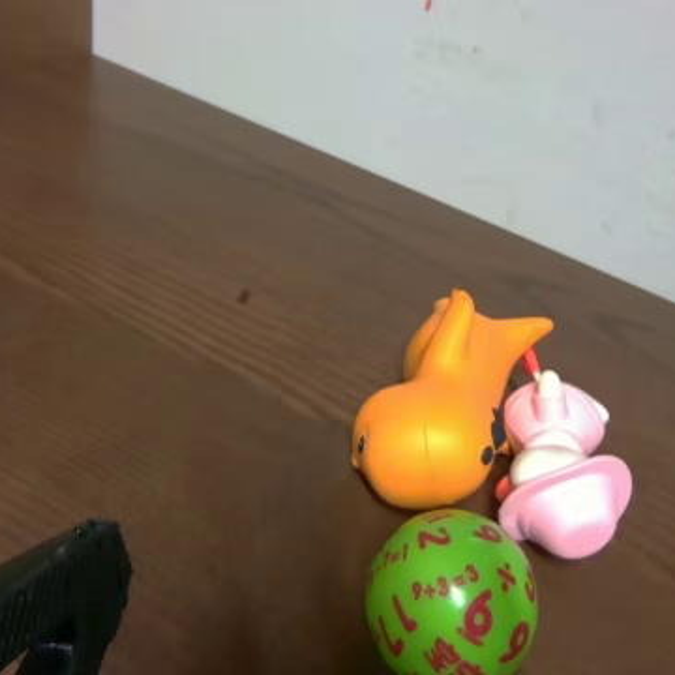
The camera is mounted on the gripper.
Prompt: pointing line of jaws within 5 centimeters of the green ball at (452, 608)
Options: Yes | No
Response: No

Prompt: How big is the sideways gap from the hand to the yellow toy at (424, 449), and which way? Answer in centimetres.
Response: Right 0.8 centimeters.

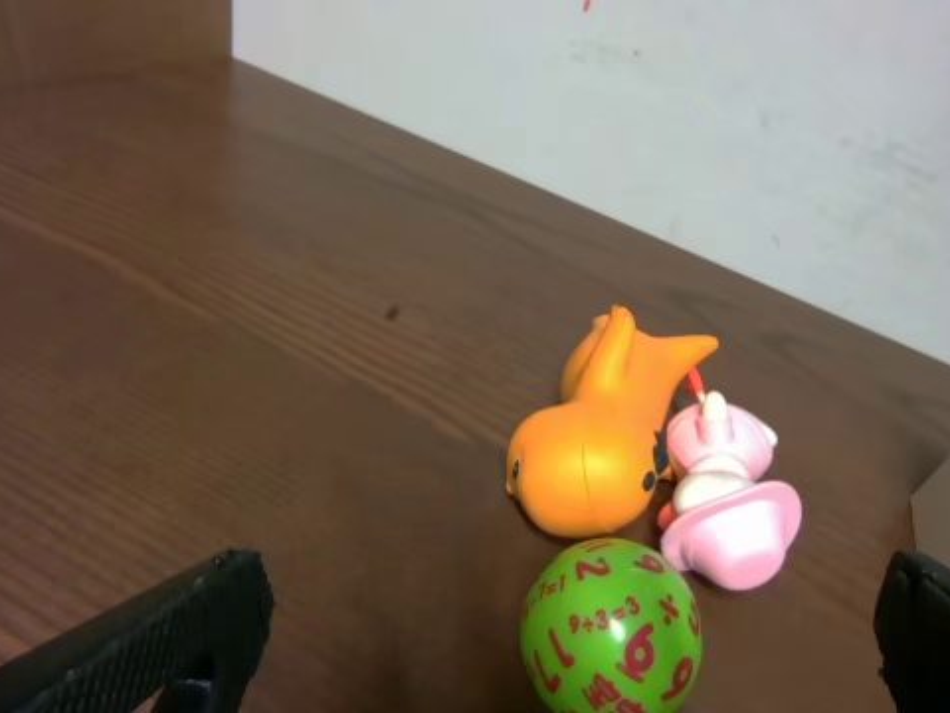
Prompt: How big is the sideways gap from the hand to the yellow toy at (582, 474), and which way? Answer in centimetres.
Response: Right 0.8 centimeters.

